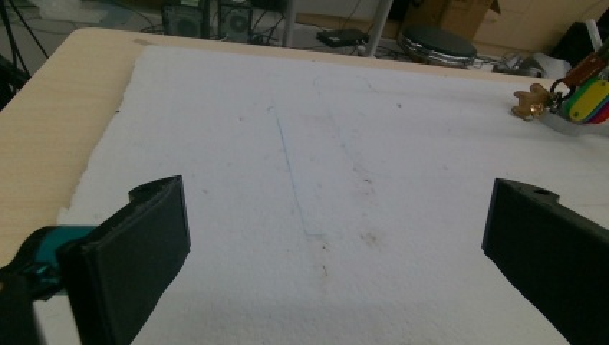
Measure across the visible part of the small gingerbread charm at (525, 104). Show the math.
Physical span ≈ 5.0 cm
Edges: (515, 115), (543, 87)
Span in pixels = √((543 − 515)² + (115 − 87)²) = 40 px
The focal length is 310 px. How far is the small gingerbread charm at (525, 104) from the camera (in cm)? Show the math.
Distance = focal length × physical span / span in pixels = 310 × 5.0 / 40 = 38.8 cm
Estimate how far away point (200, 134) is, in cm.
25.0
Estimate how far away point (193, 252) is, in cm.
17.5
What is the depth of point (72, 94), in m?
0.288
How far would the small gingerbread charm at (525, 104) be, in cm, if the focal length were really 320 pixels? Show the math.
Distance = focal length × physical span / span in pixels = 320 × 5.0 / 40 = 40.0 cm
